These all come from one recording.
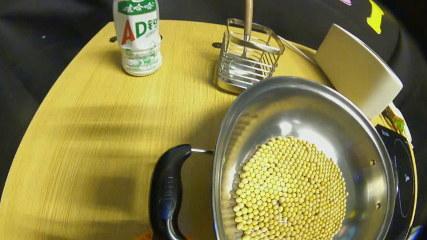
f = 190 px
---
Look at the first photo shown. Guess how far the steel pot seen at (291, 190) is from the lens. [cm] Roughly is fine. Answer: Maybe 19 centimetres.
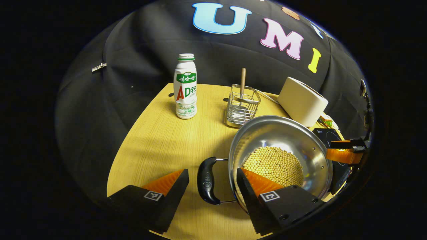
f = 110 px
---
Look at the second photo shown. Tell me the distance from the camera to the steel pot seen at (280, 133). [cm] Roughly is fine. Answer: 24 centimetres or so.
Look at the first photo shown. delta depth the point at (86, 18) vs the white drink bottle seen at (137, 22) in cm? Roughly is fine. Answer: It's 21 centimetres deeper.
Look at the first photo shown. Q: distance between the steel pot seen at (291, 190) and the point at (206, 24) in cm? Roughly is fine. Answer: That's roughly 49 centimetres.
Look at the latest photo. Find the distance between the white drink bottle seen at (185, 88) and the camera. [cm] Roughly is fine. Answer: I'd estimate 23 centimetres.
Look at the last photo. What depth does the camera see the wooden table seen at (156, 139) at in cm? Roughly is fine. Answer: It's about 22 centimetres away.
